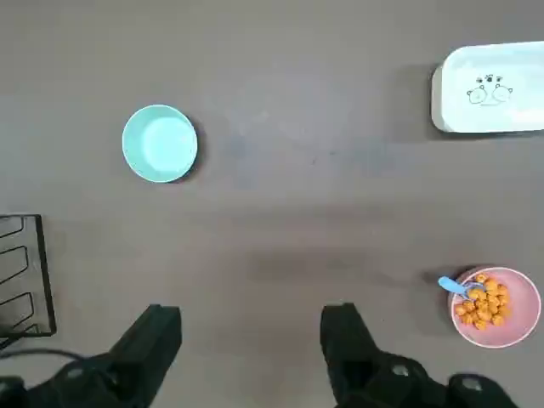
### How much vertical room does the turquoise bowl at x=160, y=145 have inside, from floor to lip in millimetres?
38

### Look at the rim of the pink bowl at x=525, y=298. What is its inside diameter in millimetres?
128

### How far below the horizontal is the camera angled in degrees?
82

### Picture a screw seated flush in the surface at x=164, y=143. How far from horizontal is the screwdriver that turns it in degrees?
89

